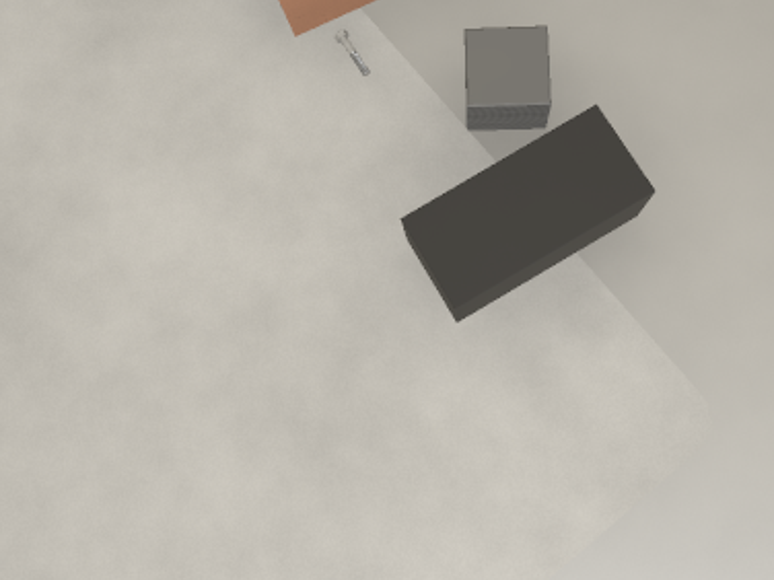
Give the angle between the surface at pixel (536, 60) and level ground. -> 1 deg.
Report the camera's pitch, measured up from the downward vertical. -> 9 deg.
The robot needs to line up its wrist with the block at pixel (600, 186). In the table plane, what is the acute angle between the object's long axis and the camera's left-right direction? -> 30 deg.
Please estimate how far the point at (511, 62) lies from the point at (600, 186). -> 2.2 inches.
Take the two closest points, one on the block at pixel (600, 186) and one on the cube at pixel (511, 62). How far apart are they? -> 0.4 inches.
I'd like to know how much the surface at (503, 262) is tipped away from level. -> 0 deg.
